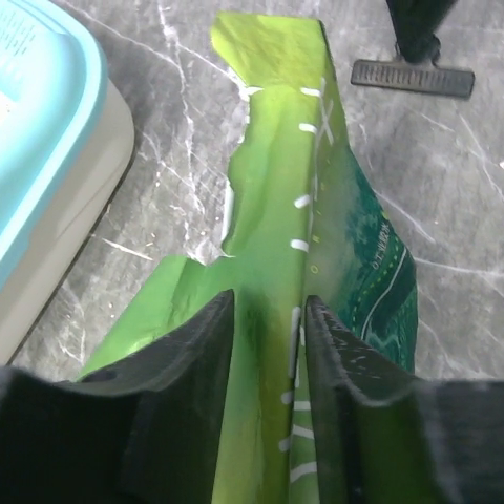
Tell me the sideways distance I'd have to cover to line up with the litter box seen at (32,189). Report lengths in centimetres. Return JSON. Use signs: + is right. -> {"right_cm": -19.0}
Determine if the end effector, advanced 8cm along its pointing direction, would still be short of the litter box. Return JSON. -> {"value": true}
